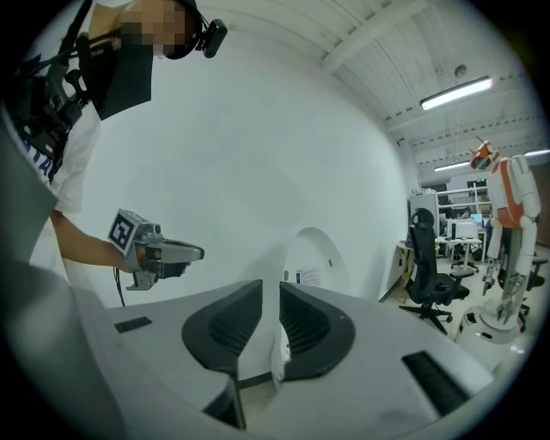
So how far away from us is the spot at pixel (258, 209) in this picture?
[a] 22 in [b] 11 in [c] 6 in [d] 3 in
[a]

what is distance of the spot at pixel (185, 182) to the camera
[a] 17 in [b] 12 in [c] 8 in [d] 24 in
[a]

What's the range from the camera to the spot at pixel (320, 131)?
[a] 30 in [b] 15 in [c] 21 in
[a]

What's farther from the viewpoint: the spot at pixel (211, 265) or the spot at pixel (330, 208)?
[a] the spot at pixel (330, 208) [b] the spot at pixel (211, 265)
[a]

Q: distance between the spot at pixel (320, 131) and the spot at pixel (286, 143)?
[a] 24 in [b] 42 in [c] 14 in [d] 73 in
[c]

Distance, the spot at pixel (376, 144) to the spot at pixel (258, 209)?
[a] 68 in [b] 15 in [c] 31 in [d] 147 in
[a]

Between the spot at pixel (376, 144) and the spot at pixel (286, 143), which is nearer the lens?
[a] the spot at pixel (376, 144) [b] the spot at pixel (286, 143)
[b]

